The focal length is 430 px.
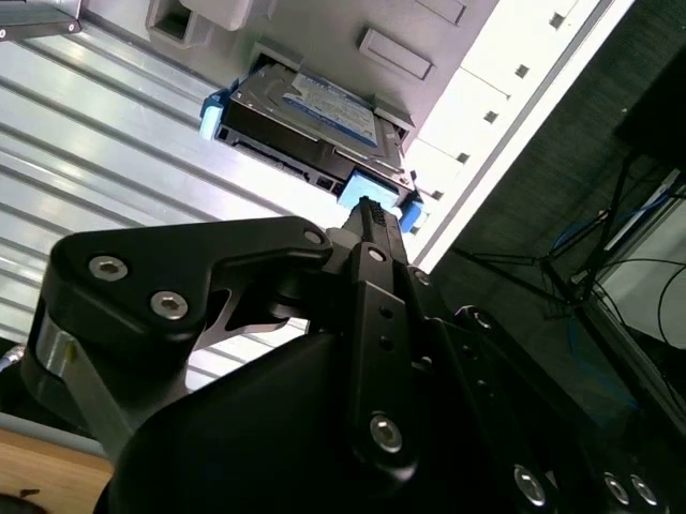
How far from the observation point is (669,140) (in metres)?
1.128

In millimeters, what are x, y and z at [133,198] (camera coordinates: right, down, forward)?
(-192, -52, 389)

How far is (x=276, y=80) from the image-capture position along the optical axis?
0.249 metres

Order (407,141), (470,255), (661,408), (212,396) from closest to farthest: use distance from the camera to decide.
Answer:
(212,396) < (407,141) < (661,408) < (470,255)

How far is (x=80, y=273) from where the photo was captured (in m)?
0.071

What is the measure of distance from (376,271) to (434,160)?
0.276 metres

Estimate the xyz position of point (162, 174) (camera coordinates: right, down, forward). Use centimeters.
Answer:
(-16.0, -7.2, 37.6)

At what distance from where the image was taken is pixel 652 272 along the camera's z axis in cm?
123.6

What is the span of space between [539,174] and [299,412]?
4.291 feet

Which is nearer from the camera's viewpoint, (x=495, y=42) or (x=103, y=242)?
(x=103, y=242)

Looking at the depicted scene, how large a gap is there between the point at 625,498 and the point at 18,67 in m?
0.443

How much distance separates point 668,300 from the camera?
1.287 meters

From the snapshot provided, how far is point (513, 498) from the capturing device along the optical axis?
0.202 ft

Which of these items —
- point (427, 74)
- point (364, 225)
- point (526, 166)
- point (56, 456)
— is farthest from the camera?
point (526, 166)

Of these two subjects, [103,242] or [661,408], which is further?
[661,408]

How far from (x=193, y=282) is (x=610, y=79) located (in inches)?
51.78

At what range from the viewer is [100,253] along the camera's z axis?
0.253 ft

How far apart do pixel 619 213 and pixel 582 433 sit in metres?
1.399

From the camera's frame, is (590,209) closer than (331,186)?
No

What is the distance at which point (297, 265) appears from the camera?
0.355 ft

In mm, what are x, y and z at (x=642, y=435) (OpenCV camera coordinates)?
(1252, 753, 1746)

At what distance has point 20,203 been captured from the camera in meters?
0.392

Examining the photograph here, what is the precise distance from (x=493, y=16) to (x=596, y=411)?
189.8 cm
